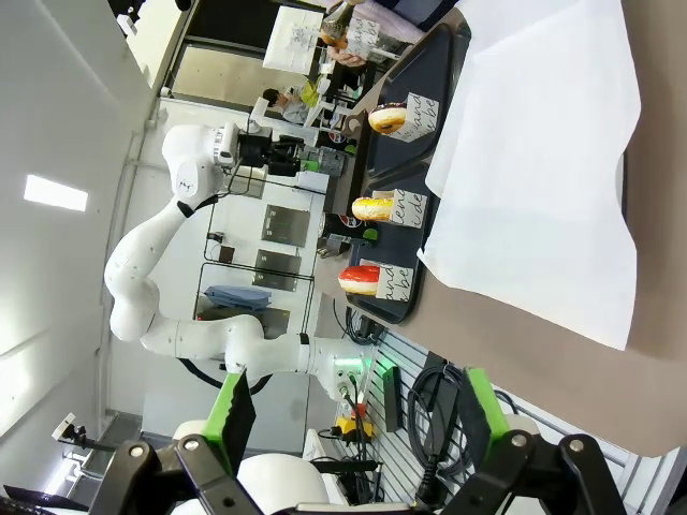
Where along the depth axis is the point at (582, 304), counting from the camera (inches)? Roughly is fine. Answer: The point at (582, 304) is at a depth of 10 inches.
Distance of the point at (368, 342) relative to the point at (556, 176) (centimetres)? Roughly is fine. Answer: In the real scene, the point at (556, 176) and the point at (368, 342) are separated by 57 centimetres, point to point.
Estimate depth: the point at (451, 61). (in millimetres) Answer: The point at (451, 61) lies at roughly 470 millimetres from the camera.
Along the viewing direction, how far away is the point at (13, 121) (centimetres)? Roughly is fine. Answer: Along the camera's viewing axis, the point at (13, 121) is 91 centimetres out.
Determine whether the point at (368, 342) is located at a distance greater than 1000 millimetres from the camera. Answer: nope
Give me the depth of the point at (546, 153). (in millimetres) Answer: Looking through the camera, the point at (546, 153) is about 303 millimetres away.
